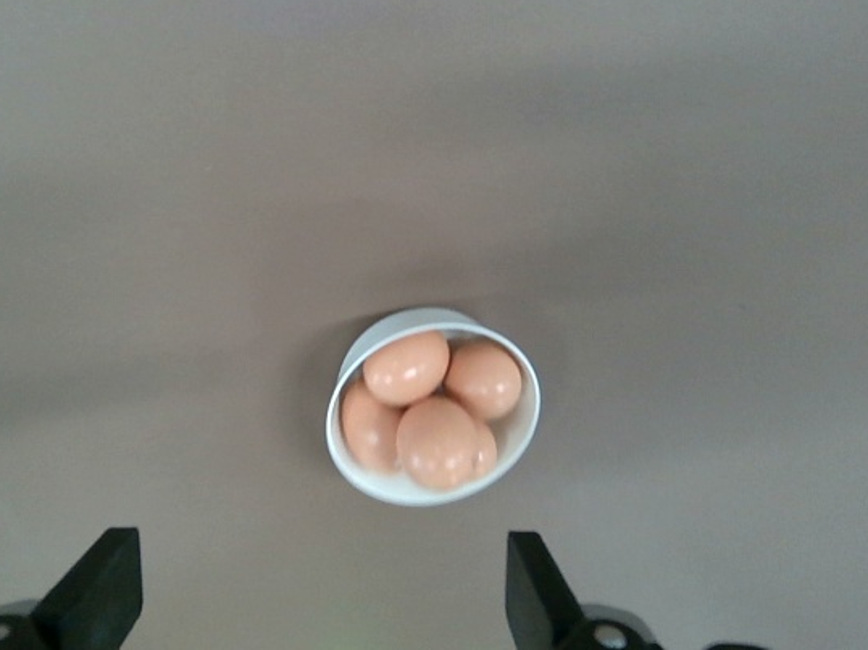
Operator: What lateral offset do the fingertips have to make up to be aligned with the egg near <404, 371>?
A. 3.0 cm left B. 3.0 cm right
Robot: B
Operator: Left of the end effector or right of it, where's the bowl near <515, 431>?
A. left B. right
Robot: B
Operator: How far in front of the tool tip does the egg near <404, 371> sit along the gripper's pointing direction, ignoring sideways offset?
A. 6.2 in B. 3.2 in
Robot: A
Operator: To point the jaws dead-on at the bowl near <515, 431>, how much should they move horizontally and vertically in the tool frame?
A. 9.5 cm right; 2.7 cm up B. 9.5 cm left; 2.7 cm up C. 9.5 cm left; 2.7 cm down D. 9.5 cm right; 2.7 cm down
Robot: D
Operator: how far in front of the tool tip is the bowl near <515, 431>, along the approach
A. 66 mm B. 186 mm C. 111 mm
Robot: B
